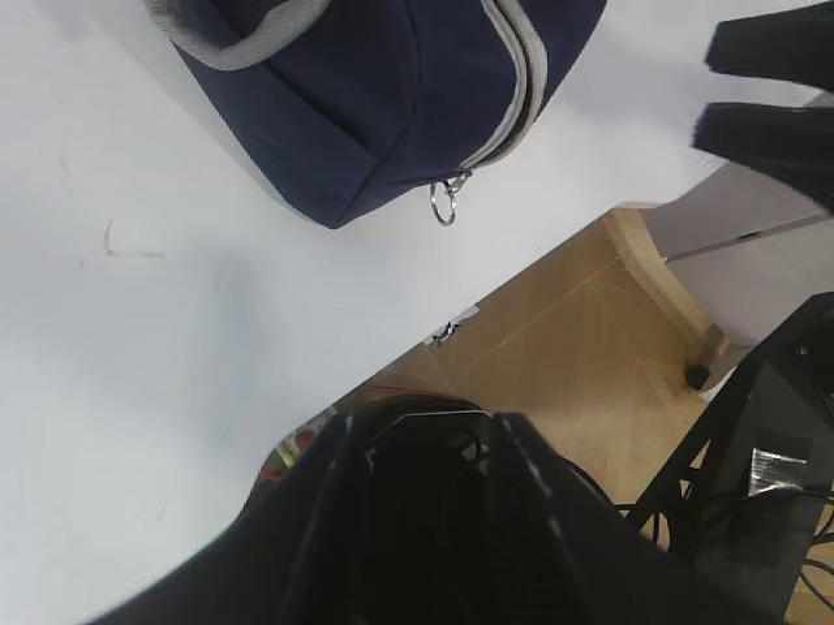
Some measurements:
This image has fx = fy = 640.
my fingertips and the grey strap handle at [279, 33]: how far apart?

0.190 metres.

